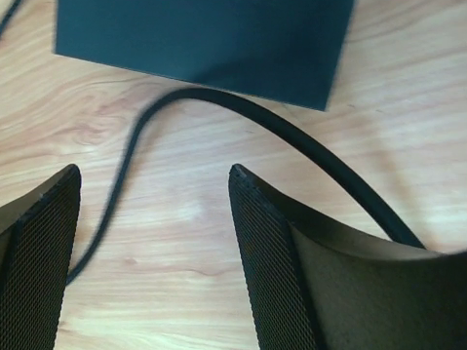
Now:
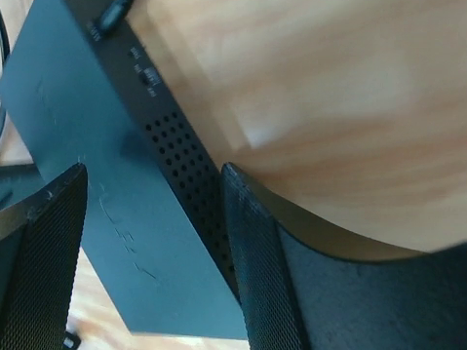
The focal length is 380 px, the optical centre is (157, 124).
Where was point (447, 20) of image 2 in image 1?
out of view
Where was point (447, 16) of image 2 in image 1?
out of view
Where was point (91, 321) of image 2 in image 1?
hidden
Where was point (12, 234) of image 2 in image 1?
on the gripper
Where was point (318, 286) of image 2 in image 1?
on the gripper
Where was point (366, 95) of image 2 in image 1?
out of view
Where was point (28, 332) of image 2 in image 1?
on the gripper
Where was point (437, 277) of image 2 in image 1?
on the gripper
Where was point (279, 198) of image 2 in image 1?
on the gripper
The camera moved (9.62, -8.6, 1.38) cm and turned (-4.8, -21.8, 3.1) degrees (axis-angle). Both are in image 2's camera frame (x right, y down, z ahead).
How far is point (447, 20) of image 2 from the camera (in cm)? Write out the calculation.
Match in image 1: out of view, so can't triangulate
Depth by eye ≈ 8.7 cm
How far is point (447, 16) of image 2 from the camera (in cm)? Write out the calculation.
Match in image 1: out of view, so can't triangulate
Depth by eye ≈ 8.6 cm
